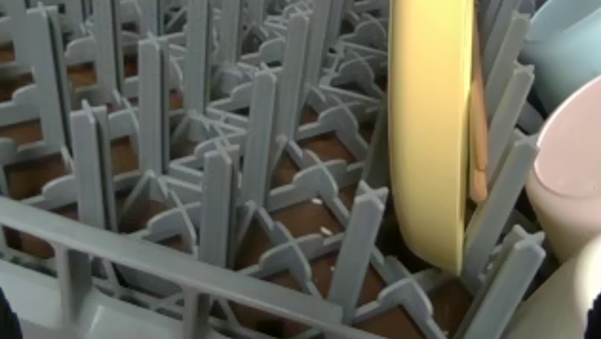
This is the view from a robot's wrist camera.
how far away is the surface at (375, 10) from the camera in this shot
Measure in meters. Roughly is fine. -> 0.46
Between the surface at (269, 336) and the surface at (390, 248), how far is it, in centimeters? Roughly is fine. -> 7
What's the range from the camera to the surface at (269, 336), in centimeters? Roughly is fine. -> 27
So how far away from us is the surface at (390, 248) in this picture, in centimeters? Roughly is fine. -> 30
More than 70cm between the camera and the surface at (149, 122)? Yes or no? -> no
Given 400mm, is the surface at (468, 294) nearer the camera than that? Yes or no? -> yes
